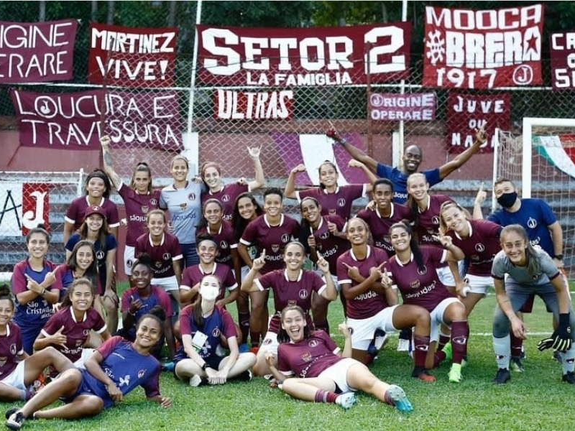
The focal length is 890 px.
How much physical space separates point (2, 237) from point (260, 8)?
19.3 ft

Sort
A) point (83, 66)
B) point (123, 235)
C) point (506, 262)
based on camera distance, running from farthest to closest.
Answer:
1. point (83, 66)
2. point (123, 235)
3. point (506, 262)

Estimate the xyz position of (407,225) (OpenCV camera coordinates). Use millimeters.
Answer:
(921, 75, 6866)

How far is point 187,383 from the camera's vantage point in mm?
6396

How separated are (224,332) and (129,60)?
731 centimetres

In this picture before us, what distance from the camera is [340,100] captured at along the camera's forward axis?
553 inches

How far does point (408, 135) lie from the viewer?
14.0 meters

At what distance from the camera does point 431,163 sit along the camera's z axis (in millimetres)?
13873

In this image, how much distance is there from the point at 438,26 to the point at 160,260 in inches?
285

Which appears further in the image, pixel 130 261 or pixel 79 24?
pixel 79 24

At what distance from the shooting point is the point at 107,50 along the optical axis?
42.8 feet

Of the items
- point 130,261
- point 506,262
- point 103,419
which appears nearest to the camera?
point 103,419

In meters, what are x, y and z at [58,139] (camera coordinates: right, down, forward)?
(-3.39, -1.12, 13.09)

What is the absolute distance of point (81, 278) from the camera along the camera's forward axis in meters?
6.17

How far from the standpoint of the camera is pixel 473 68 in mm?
13133

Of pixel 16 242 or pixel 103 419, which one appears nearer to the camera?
pixel 103 419

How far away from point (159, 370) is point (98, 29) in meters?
8.36

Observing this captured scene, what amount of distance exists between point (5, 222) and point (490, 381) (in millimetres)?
7937

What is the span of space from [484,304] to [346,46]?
4.55 m

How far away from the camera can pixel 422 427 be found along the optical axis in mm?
5061

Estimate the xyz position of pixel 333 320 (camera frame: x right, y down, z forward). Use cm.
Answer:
(48, 111, 943)

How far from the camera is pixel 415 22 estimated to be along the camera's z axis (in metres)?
15.9

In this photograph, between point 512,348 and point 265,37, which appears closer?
point 512,348
